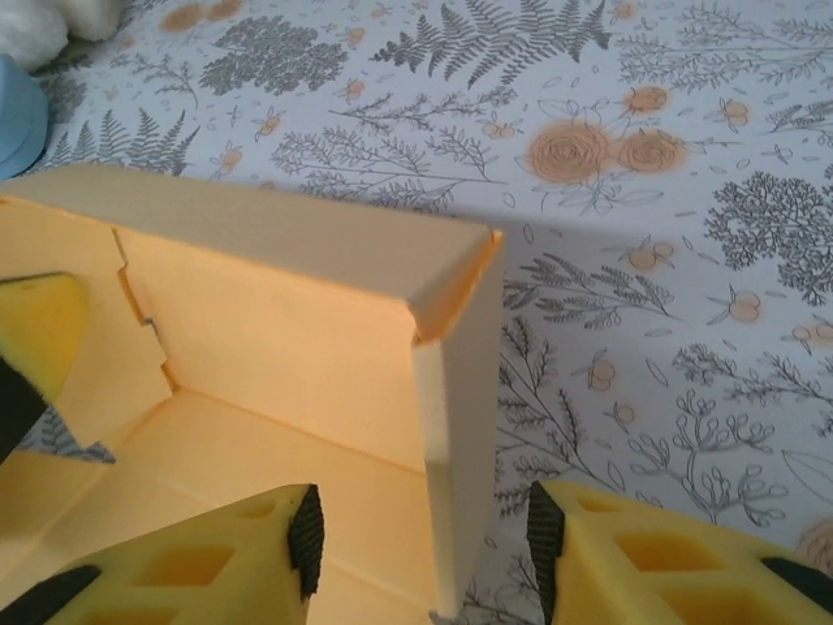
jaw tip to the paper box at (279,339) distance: 9 cm
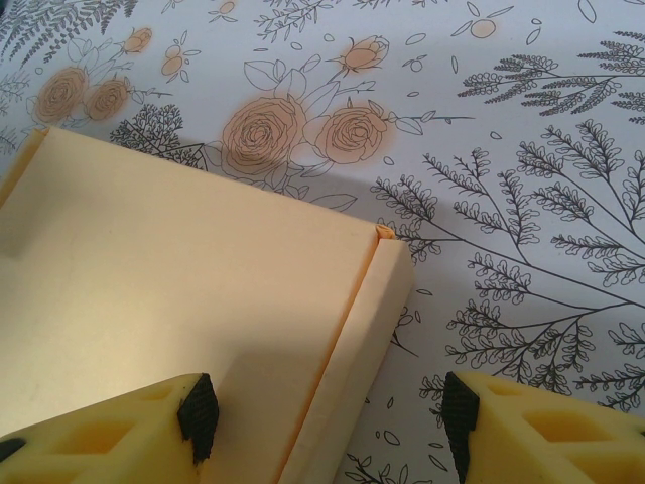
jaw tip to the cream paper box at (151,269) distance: 6 cm
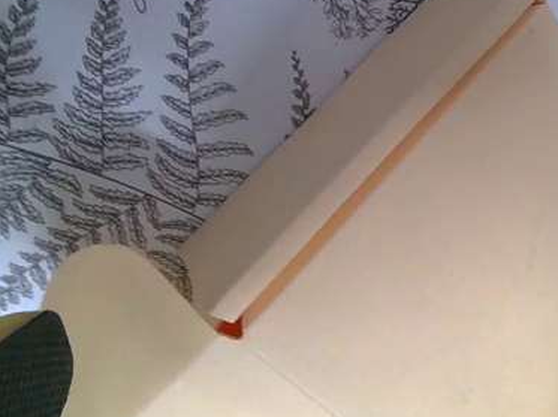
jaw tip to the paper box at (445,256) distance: 5 cm
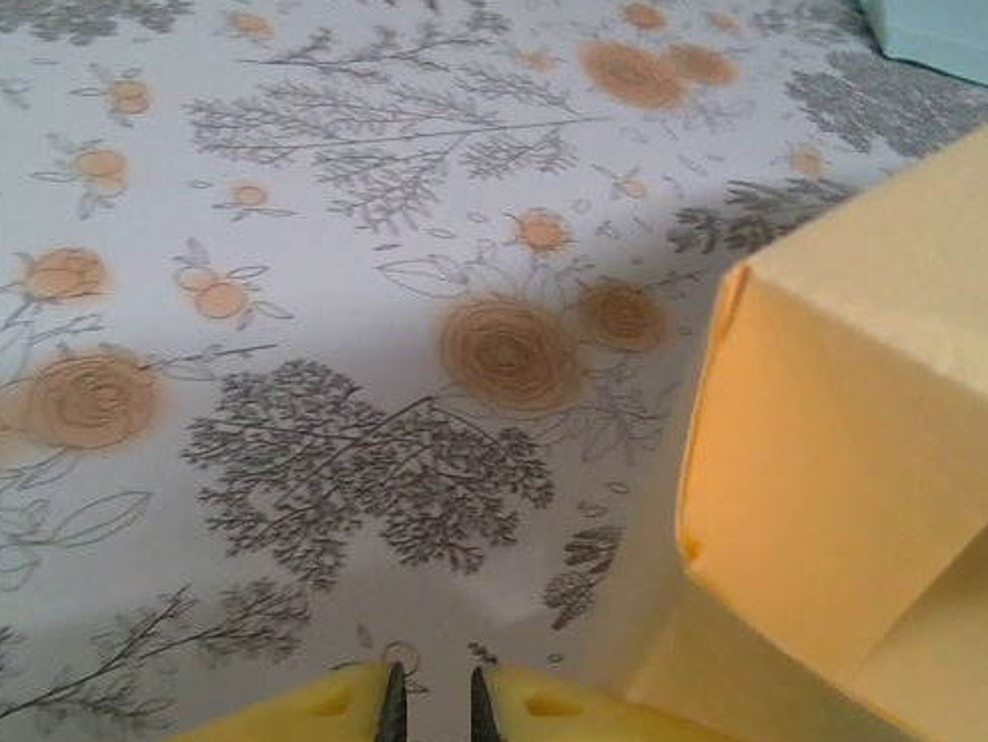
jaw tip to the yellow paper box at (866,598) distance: 5 cm
